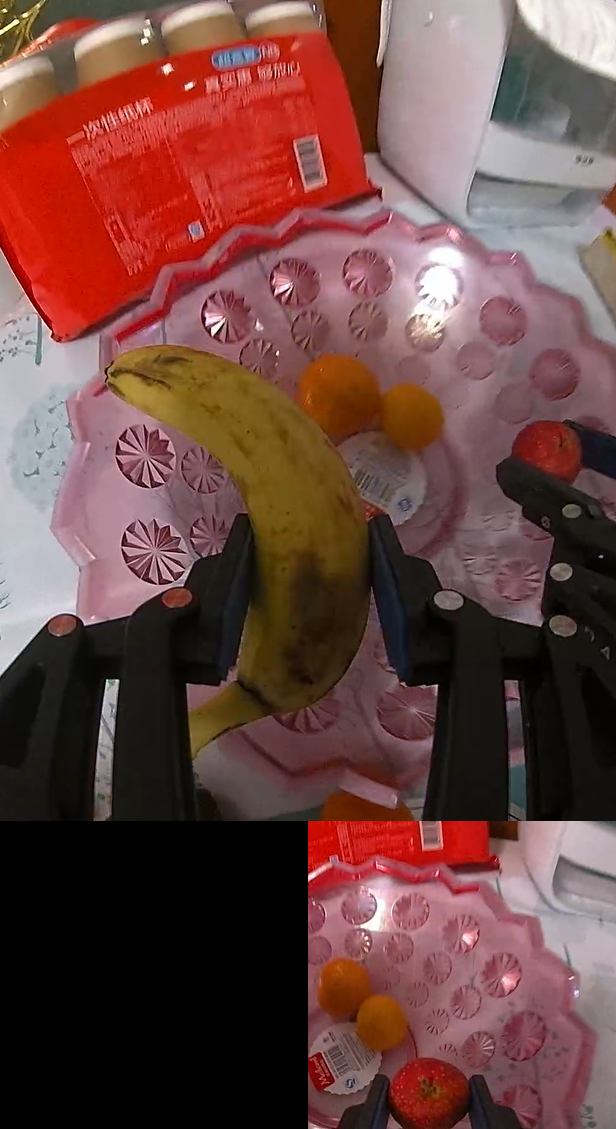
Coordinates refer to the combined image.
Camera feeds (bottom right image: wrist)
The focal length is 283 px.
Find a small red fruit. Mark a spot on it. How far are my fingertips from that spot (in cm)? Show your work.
Where the fingertips would meet: at (430, 1086), depth ≈ 12.9 cm
Small red fruit: at (428, 1095), depth ≈ 10.1 cm
Forward = object depth - fingertip depth = 10.1 - 12.9 = -2.8 cm
Right of the fingertips ≈ -0.1 cm
Down from the fingertips ≈ -0.4 cm
Distance = sqrt(forward^2 + right^2 + down^2) = sqrt((-2.8)^2 + (-0.1)^2 + (-0.4)^2) = 2.8 cm
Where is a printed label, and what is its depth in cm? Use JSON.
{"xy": [342, 1059], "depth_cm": 18.4}
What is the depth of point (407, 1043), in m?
0.192
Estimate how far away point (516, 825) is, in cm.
33.4
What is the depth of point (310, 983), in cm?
20.8
